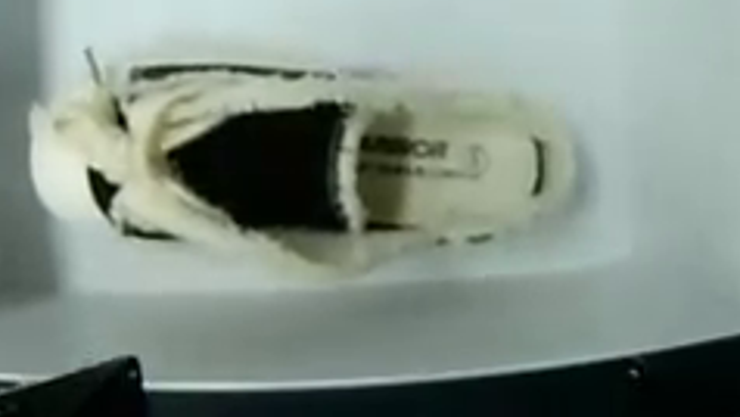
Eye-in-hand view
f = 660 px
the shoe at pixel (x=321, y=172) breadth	8.2 centimeters
